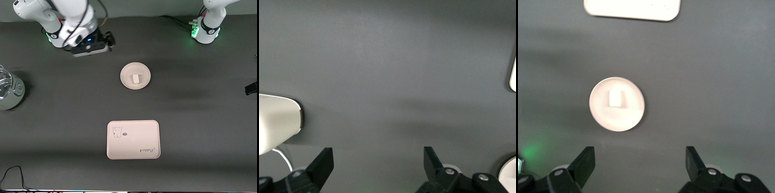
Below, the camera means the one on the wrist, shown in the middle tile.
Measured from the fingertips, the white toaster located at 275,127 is 39.6 cm away.
